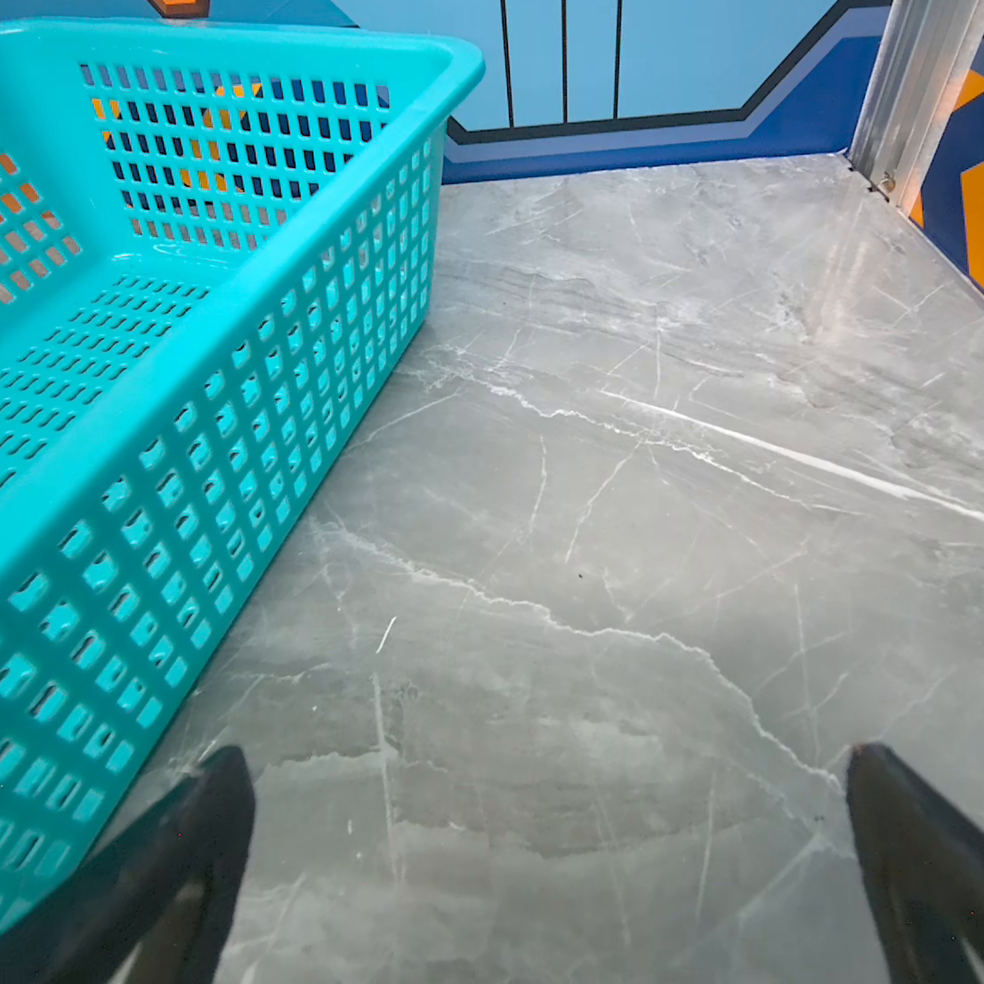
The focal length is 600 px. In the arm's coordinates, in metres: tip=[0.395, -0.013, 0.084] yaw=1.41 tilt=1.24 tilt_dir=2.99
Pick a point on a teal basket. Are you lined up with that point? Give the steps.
Teal basket: pixel (73, 244)
Going straight down, the gripper lands at: (555, 875)
Offset right in the image ≈ -0.249 m
Offset up in the image ≈ 0.259 m
Image right, in the arm's axes = (cos(yaw), sin(yaw)) = (cos(1.41), sin(1.41)) = (0.160, 0.987)
Image up, in the arm's axes = (-sin(yaw), cos(yaw)) = (-0.987, 0.160)
Move = offset right × image right + offset up × image up = -0.249 × (0.160, 0.987) + 0.259 × (-0.987, 0.160) = (-0.295, -0.204) m
Goal = tip + move = (0.395, -0.013) + (-0.295, -0.204) = (0.100, -0.217) m
Length of the move = √((-0.295)² + (-0.204)²) = 0.359 m
Lined up (within 0.02 m)? 0.359 ≥ 0.02, so no
